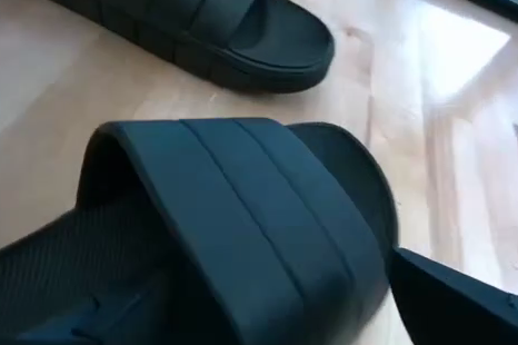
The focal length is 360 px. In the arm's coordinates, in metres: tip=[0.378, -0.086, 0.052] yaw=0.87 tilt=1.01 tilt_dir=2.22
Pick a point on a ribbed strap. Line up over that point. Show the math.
Ribbed strap: at (250, 229)
Going straight down, the gripper lands at: (286, 261)
Error right in the image: about -0.013 m
Error up in the image: about 0.007 m
Image right, in the arm's axes = (cos(yaw), sin(yaw)) = (cos(0.87), sin(0.87)) = (0.645, 0.764)
Image up, in the arm's axes = (-sin(yaw), cos(yaw)) = (-0.764, 0.645)
Move = error right * image right + error up * image up = -0.013 * (0.645, 0.764) + 0.007 * (-0.764, 0.645) = (-0.014, -0.005) m
New position = tip + move = (0.378, -0.086) + (-0.014, -0.005) = (0.364, -0.091) m
Length of the move = sqrt((-0.014)^2 + (-0.005)^2) = 0.015 m
Lined up already (within 0.02 m)? 0.015 < 0.02, so yes
